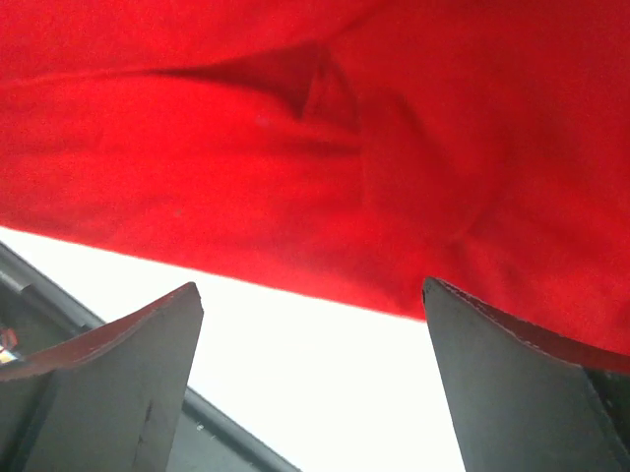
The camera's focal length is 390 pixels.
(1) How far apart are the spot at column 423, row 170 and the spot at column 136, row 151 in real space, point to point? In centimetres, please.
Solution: 17.7
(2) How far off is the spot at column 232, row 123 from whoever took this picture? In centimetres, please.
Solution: 21.3
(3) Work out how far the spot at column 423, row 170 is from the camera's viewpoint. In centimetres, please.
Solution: 18.4
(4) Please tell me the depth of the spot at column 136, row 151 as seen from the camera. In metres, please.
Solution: 0.243
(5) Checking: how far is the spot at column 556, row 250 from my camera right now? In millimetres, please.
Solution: 179
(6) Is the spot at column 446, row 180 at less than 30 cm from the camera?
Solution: Yes.
